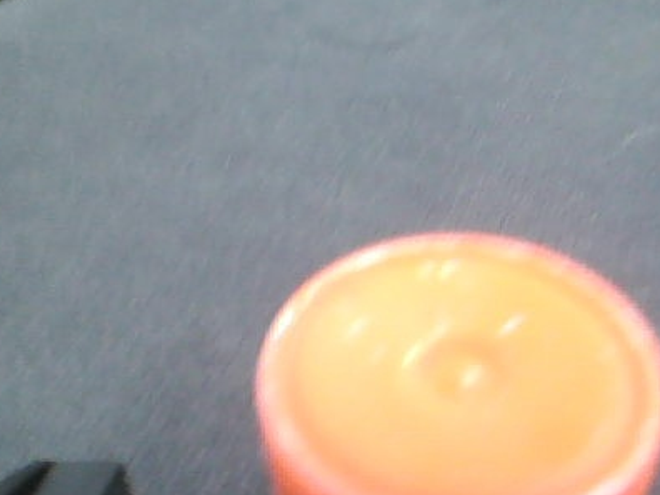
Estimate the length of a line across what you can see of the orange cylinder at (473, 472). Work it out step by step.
Real size: about 4.1 cm
Endpoints: (272, 472), (655, 472)
Apparent size = 655 - 272 = 383 px
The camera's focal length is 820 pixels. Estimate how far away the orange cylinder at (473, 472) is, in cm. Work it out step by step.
Distance = focal length * real size / apparent size = 820 * 4.1 / 383 = 8.8 cm
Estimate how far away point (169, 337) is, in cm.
20.0
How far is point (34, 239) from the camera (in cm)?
22.7
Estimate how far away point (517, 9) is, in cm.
33.4
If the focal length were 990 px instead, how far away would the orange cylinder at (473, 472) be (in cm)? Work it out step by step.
Distance = focal length * real size / apparent size = 990 * 4.1 / 383 = 10.6 cm
